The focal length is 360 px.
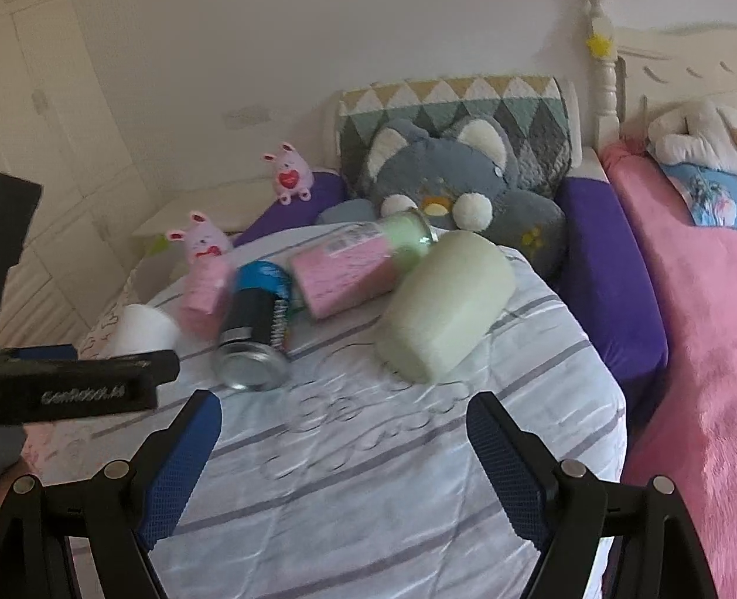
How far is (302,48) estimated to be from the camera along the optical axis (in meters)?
1.026

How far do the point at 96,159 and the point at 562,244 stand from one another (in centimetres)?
214.7

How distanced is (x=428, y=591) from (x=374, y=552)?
4.1cm

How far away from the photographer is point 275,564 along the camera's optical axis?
175 mm

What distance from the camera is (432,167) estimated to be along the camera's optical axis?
0.814 metres

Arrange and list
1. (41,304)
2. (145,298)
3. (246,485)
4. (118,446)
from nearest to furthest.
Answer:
(246,485) < (118,446) < (145,298) < (41,304)

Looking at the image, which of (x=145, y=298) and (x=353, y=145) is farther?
(x=145, y=298)

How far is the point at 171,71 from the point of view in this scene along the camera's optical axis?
1221mm

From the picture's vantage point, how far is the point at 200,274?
1.149 ft

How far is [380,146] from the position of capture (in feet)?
2.942

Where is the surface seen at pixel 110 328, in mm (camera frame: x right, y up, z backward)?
(-1038, -117, -1189)

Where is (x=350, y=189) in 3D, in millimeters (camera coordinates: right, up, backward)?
(-52, 329, -1045)

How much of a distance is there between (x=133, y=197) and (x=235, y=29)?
1.200 meters

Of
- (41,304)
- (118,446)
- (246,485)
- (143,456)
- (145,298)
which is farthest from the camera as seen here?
(41,304)

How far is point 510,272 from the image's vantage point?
266 mm

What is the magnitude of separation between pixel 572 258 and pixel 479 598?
61.7 cm

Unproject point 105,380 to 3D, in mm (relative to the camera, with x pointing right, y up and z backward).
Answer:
(-101, -32, -110)

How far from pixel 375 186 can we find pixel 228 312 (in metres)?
0.702

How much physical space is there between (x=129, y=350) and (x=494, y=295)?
1.066 ft

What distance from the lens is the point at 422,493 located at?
19.9 centimetres

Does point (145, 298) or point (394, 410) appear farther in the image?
point (145, 298)

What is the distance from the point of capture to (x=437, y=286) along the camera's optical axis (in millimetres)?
251

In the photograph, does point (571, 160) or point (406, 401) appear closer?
point (406, 401)
